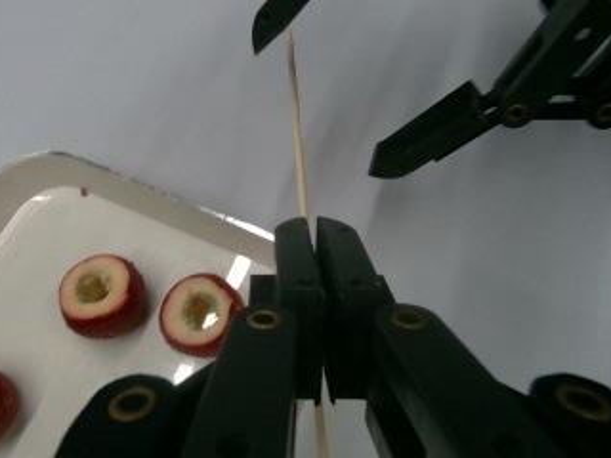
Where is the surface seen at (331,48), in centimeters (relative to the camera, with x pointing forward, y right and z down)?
(22.1, 1.3, -9.6)

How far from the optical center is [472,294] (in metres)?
0.175

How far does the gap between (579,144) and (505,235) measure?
0.209ft

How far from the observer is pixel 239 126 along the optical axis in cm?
20.0

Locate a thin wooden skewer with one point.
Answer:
(298, 144)

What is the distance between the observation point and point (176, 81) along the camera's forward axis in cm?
20.9

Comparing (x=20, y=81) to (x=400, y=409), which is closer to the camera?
(x=400, y=409)

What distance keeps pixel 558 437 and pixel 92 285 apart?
0.479ft

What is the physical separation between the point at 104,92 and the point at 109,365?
0.136 meters

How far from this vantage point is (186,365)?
6.09 inches

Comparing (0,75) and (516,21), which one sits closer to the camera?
(0,75)

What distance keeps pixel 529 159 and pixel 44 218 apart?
22.2cm

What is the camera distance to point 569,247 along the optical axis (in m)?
0.185

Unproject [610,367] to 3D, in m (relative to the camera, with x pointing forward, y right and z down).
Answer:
(0.167, 0.115, 0.053)

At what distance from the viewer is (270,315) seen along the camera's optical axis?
0.072 m

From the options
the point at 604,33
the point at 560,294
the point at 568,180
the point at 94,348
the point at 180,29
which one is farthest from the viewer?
the point at 180,29

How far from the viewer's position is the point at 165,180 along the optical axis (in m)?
0.187

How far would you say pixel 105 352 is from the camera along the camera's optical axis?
0.506ft
